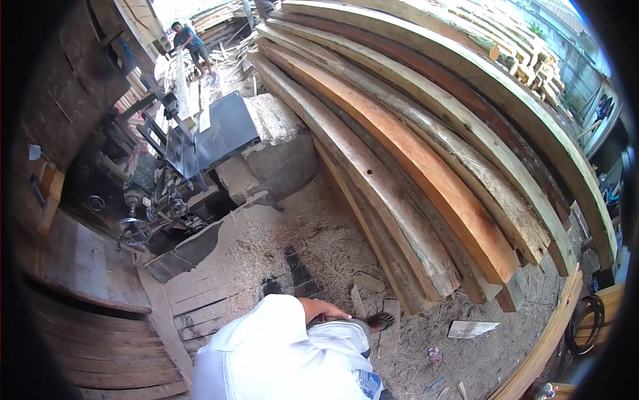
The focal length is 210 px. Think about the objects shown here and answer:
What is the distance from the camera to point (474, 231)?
53.9 centimetres

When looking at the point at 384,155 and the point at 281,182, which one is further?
the point at 281,182

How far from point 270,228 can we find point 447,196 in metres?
1.248

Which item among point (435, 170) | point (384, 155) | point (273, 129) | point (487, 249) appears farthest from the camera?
point (273, 129)

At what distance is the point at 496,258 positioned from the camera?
0.481 metres

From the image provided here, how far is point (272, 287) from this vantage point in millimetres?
1416

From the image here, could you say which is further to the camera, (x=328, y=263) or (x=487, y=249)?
(x=328, y=263)

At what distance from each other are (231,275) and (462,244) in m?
1.583

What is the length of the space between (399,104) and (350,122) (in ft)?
1.008

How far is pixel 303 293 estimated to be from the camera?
137.0cm

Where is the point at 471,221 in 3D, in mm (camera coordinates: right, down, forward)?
(499, 74, 555)

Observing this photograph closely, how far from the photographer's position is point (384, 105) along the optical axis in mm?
821

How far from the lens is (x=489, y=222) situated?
1.739ft

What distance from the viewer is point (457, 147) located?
1.999ft

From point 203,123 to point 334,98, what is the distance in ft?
2.879

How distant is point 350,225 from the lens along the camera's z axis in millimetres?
1533

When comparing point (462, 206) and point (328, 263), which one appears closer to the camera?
point (462, 206)

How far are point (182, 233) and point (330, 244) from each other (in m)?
1.438

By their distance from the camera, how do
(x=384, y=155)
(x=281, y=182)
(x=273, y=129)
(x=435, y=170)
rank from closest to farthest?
1. (x=435, y=170)
2. (x=384, y=155)
3. (x=273, y=129)
4. (x=281, y=182)

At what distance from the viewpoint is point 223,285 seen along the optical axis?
1437mm

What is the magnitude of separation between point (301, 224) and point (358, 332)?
44.33 inches

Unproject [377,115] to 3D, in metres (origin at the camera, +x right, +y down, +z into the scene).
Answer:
(0.234, -0.366, 0.814)

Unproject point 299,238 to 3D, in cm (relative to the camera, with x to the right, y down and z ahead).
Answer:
(-18.6, 30.0, 156.8)
